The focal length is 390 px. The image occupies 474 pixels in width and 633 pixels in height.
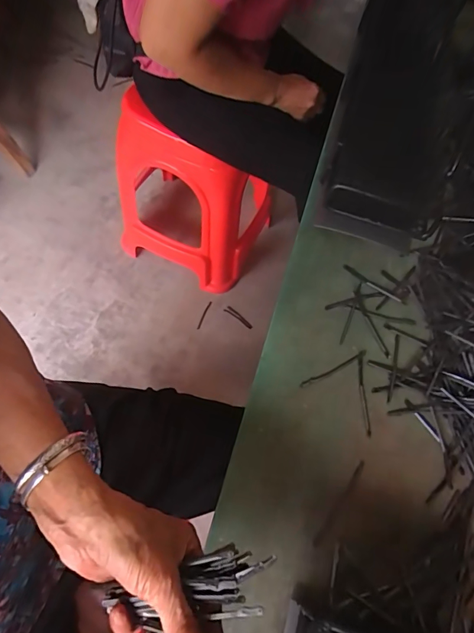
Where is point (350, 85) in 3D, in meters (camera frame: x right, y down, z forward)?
(0.187, -0.381, 0.636)

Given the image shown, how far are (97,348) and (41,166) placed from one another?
0.752 m

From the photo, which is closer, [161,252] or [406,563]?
[406,563]

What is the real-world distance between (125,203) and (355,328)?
2.595ft

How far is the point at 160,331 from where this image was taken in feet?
3.650

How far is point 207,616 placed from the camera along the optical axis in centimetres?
27.1

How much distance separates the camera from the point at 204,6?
0.512m

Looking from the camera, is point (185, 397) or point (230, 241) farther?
point (230, 241)

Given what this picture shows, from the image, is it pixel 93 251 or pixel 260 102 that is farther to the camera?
pixel 93 251

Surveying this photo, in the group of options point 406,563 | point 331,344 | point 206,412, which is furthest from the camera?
point 206,412

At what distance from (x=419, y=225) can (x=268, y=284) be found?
2.251 ft

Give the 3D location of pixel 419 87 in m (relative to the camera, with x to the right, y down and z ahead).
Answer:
(0.273, -0.344, 0.578)

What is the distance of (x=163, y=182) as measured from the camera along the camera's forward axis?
4.234 feet

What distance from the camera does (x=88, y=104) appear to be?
1.534 metres

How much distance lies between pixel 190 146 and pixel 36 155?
0.900 metres

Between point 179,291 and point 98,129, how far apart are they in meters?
0.841

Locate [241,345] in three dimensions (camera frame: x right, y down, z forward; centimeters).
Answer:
(1.3, 8.3, 108.9)

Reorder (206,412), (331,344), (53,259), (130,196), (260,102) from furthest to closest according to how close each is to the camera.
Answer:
1. (53,259)
2. (130,196)
3. (260,102)
4. (206,412)
5. (331,344)

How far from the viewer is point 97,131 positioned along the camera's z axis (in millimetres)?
1519

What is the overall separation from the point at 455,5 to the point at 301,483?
28.14 inches

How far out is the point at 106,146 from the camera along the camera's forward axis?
1.408 m

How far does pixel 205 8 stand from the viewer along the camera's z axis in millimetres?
512

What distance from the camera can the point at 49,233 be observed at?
1.235 metres
